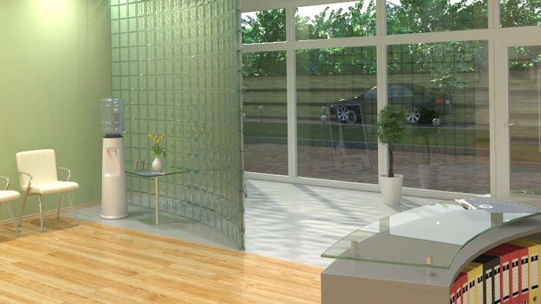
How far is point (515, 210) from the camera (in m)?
2.58
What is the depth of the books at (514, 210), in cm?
260.4
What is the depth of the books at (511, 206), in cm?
262.1
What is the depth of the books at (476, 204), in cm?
267.6
